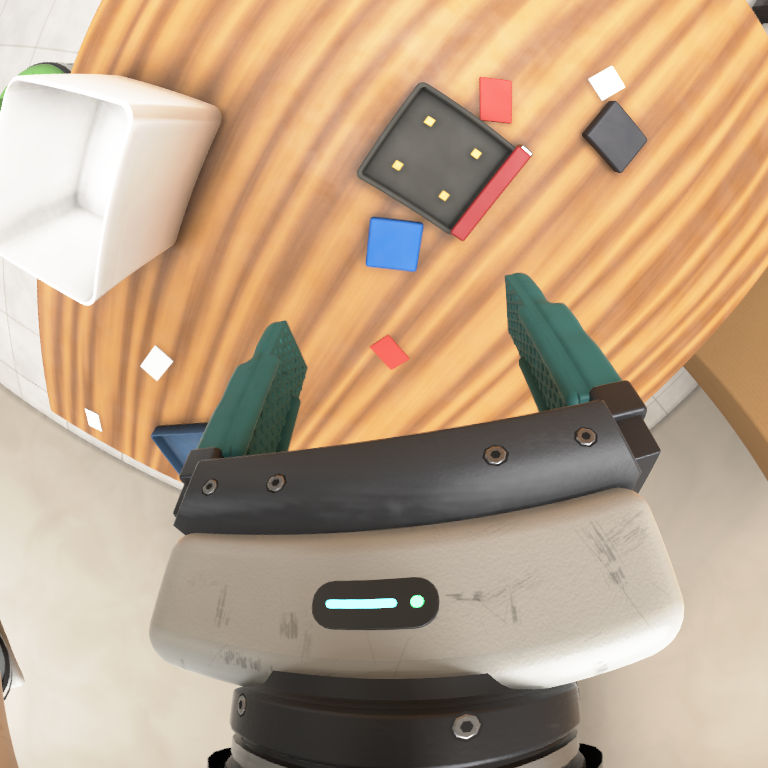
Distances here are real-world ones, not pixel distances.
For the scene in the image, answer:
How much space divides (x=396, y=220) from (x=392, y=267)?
4.7 centimetres

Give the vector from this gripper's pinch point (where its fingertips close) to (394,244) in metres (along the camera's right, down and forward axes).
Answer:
(0.003, -0.104, 0.161)

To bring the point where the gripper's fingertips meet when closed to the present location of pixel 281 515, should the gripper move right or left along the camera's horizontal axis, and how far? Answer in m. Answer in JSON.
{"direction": "left", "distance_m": 0.026}

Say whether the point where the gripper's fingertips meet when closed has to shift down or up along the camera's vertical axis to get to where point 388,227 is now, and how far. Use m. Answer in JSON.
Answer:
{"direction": "up", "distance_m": 0.117}

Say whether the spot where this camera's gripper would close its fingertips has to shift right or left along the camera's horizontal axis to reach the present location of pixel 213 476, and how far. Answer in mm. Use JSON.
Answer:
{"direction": "left", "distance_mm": 46}

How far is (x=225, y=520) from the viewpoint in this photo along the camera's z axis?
0.063m

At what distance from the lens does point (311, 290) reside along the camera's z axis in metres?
0.353

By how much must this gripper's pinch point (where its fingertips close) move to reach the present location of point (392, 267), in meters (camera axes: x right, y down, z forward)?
(0.002, -0.086, 0.176)

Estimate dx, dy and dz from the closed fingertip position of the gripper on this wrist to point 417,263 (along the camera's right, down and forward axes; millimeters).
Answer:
(26, -90, 174)

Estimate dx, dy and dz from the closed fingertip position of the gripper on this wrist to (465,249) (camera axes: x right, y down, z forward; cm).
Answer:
(7.4, -10.6, 17.2)

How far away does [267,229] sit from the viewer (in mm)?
310

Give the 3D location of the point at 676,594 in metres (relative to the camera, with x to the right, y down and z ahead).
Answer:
(0.042, 0.030, 0.032)

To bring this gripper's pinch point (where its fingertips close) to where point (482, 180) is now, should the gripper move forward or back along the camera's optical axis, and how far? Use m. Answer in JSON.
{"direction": "forward", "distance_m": 0.124}

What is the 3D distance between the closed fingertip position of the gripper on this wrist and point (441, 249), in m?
0.208

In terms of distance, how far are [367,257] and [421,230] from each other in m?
0.057

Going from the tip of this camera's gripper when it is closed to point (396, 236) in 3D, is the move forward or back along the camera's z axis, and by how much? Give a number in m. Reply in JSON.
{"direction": "forward", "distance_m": 0.156}

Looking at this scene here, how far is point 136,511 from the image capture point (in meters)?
1.630

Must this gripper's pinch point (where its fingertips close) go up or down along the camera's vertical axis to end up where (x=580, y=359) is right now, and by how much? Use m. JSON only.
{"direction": "down", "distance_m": 0.020}

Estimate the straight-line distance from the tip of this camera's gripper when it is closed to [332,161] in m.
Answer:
0.216

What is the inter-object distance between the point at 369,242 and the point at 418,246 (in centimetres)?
4.6
